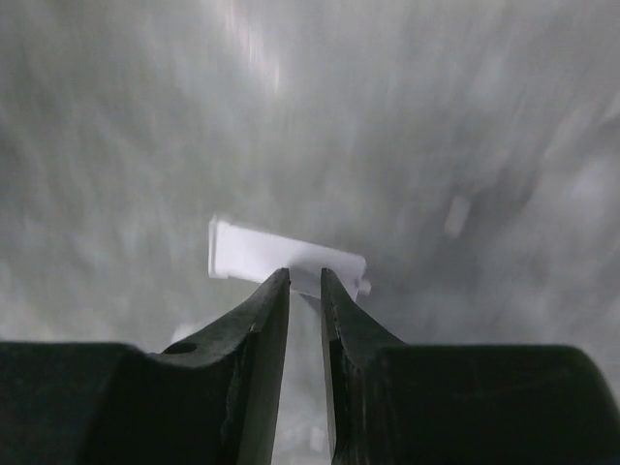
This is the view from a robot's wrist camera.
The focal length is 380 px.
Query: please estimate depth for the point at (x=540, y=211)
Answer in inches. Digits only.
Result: 4.9
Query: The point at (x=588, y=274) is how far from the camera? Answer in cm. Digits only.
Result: 13.1
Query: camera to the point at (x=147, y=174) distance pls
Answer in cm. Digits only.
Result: 14.9
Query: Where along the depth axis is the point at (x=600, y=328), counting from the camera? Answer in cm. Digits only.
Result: 13.9
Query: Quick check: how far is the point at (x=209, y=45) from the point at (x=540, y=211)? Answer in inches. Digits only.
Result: 4.8
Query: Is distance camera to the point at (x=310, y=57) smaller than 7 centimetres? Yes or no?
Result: No
